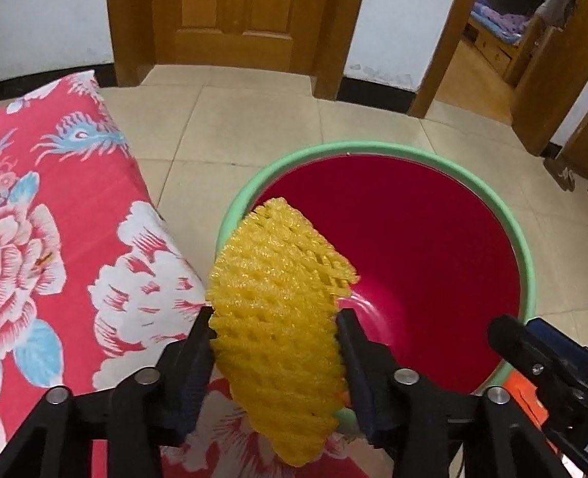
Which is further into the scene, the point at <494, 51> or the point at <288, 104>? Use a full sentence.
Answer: Ranking the point at <494, 51> and the point at <288, 104> by depth, the farther comes out as the point at <494, 51>.
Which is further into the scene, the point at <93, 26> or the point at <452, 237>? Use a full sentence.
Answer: Ranking the point at <93, 26> and the point at <452, 237> by depth, the farther comes out as the point at <93, 26>.
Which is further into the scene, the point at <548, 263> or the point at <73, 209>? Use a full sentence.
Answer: Ranking the point at <548, 263> and the point at <73, 209> by depth, the farther comes out as the point at <548, 263>.
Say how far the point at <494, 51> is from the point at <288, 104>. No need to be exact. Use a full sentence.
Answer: From the point at <494, 51> to the point at <288, 104> it is 275 cm.
